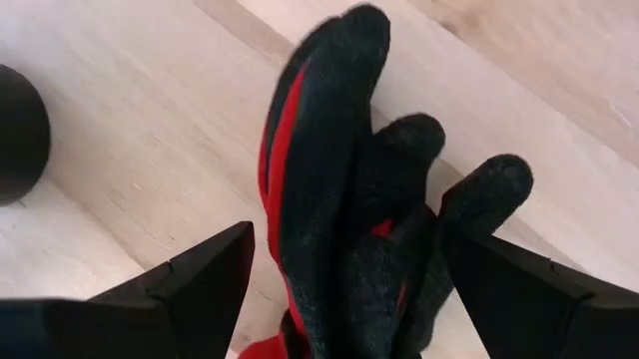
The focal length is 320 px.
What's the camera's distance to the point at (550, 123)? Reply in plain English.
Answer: It's roughly 140 mm from the lens.
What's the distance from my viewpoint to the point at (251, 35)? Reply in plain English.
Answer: It's roughly 158 mm from the lens.
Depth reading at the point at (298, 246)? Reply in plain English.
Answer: It's roughly 94 mm from the lens.
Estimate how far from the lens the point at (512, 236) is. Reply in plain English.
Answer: Estimated at 144 mm.
